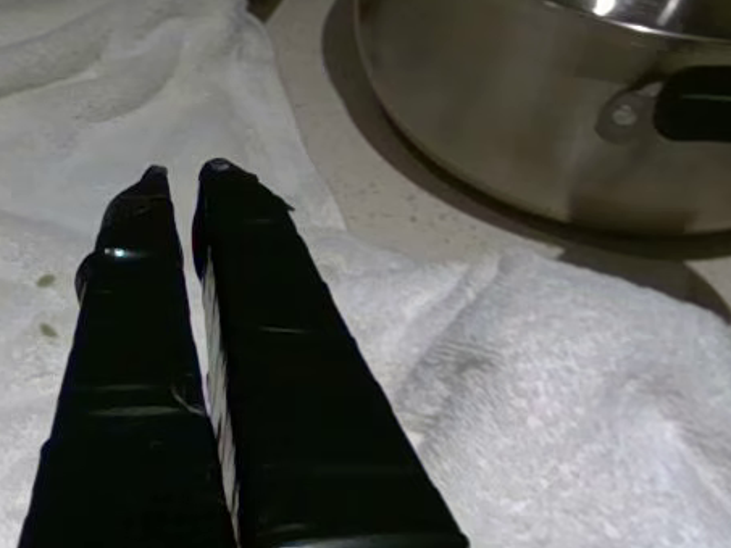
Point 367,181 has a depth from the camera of 492 mm.
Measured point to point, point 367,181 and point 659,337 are 190 mm apart.
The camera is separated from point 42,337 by 375 mm.
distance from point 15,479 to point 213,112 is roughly 227 mm
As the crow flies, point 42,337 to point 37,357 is 9 mm.
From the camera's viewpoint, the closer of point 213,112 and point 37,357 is point 37,357.
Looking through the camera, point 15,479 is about 336 mm away.
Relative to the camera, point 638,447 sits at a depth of 314 mm.
